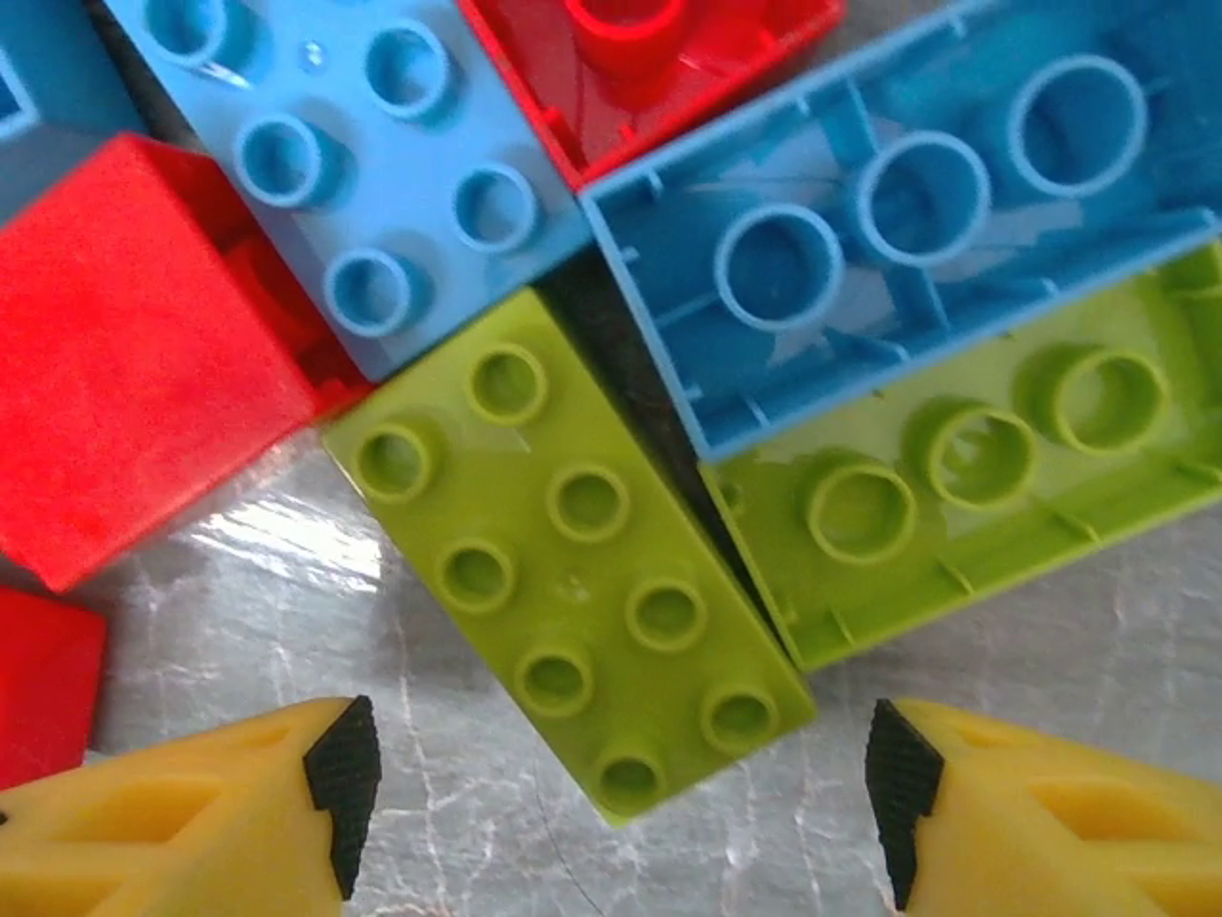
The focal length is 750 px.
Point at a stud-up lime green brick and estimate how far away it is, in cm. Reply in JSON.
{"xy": [568, 554], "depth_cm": 8.9}
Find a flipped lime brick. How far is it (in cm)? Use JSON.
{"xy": [974, 480], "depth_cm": 9.5}
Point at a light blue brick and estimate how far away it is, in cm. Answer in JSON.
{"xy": [365, 172], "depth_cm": 8.1}
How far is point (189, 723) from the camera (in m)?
0.12
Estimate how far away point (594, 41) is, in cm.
7.6
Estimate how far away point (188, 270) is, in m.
0.07
